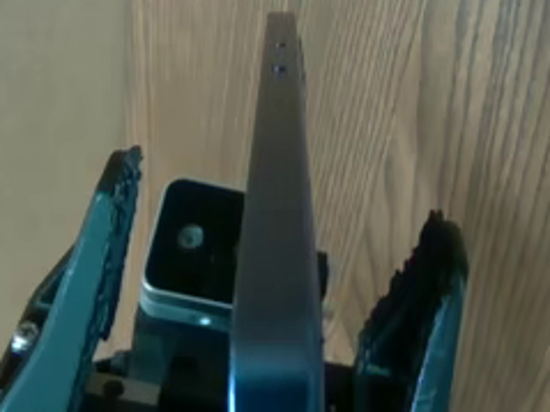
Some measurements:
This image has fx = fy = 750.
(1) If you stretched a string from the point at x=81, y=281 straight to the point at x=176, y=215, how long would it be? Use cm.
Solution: 9.6 centimetres
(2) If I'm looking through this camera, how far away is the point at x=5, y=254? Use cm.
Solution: 57.8 centimetres
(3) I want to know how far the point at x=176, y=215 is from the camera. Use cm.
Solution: 23.5 centimetres
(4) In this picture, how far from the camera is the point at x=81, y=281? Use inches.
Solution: 5.5 inches
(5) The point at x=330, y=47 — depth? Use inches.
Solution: 15.9 inches
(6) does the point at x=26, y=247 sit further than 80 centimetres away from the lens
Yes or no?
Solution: no
